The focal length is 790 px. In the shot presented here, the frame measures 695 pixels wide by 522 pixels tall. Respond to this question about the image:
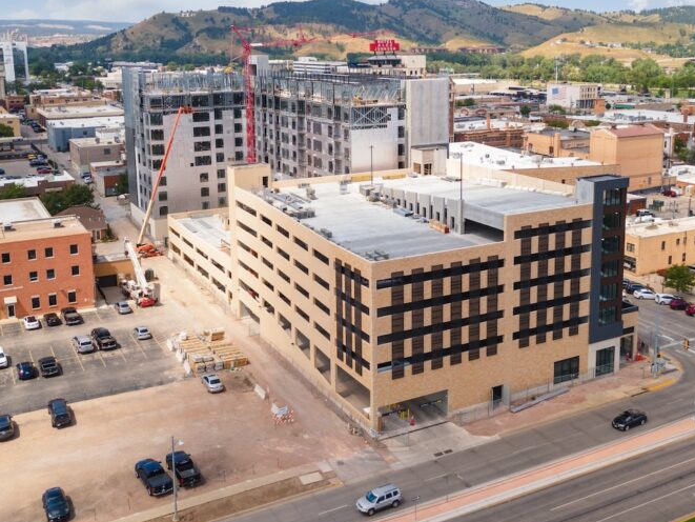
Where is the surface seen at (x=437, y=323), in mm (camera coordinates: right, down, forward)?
(7072, 4871, 61839)

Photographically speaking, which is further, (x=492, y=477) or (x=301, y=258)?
(x=301, y=258)

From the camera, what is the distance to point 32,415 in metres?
67.8

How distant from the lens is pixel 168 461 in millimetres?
57727

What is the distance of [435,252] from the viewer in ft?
204

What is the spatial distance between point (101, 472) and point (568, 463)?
110 feet

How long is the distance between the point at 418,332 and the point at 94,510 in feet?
84.3

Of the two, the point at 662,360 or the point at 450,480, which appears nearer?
the point at 450,480

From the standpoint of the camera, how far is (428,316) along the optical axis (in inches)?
2413

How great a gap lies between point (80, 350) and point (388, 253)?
36.1m

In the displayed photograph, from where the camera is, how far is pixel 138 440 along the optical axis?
62955mm

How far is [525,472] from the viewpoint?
56.7 metres

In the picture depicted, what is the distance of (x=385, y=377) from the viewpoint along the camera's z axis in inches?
2381

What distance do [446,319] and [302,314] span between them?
1607 cm

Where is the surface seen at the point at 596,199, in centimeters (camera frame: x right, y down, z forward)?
(2177, -535, 6816)

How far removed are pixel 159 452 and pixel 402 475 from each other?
1849cm

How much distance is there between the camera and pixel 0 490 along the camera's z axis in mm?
56527

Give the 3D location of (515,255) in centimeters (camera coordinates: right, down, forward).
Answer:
(1374, -46, 6421)

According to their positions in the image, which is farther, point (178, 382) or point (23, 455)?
point (178, 382)

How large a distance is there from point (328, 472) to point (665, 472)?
23954 mm

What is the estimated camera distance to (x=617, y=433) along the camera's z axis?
203 ft
